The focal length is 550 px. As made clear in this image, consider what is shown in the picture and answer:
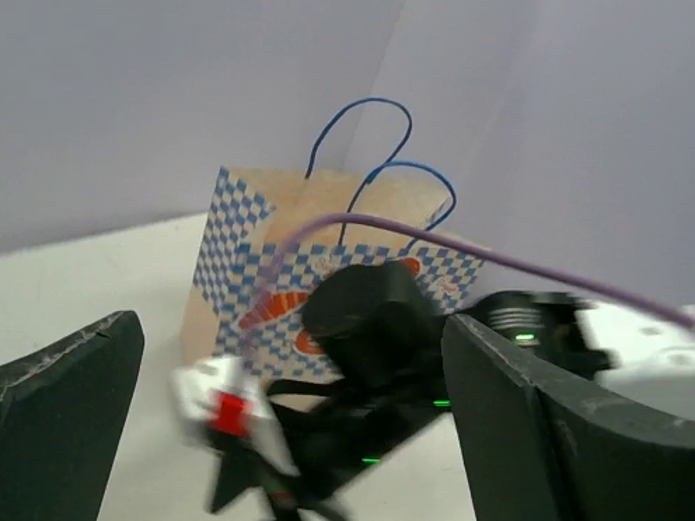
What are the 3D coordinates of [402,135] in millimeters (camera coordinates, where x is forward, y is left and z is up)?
(1000, -98, 225)

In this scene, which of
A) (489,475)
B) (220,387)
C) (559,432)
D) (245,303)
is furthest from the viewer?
(245,303)

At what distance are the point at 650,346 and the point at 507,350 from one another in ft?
0.835

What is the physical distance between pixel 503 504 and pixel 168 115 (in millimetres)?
768

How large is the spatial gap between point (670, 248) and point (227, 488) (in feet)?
2.073

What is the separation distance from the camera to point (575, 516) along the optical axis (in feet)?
0.250

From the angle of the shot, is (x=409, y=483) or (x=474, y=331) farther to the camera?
(x=409, y=483)

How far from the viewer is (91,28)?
2.043 ft

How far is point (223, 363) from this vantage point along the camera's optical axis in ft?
1.063

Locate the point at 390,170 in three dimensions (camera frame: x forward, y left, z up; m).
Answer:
(1.036, -0.078, 0.168)

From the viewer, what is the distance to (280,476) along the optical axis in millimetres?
328

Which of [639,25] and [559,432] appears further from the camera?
[639,25]

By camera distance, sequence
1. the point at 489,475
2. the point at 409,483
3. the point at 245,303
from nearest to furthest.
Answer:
the point at 489,475 → the point at 245,303 → the point at 409,483

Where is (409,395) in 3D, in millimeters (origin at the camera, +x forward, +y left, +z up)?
(333, -37, -81)

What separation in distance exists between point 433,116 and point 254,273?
56.4 cm

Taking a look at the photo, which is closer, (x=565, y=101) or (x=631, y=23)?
(x=631, y=23)

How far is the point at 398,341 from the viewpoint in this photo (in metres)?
0.314

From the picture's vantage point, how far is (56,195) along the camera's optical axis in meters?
0.730

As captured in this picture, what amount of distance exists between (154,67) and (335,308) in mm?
545

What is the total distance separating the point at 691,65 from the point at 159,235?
75.3 centimetres

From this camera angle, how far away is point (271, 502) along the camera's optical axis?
0.321 m

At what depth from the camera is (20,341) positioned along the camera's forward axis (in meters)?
0.633

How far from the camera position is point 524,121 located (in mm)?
833
